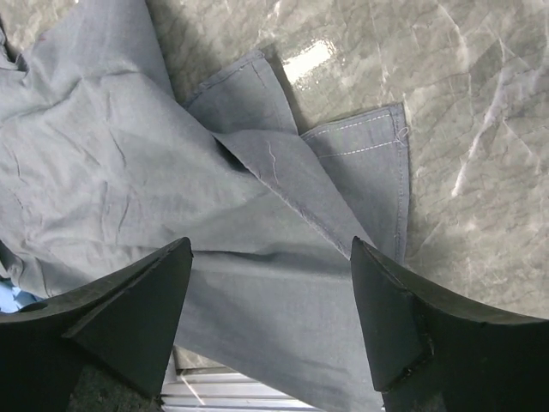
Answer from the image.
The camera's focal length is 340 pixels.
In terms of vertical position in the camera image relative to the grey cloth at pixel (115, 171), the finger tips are further down.
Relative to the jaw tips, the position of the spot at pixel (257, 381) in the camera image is lower.
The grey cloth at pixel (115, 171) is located 0.25 metres from the end effector's fingertips.
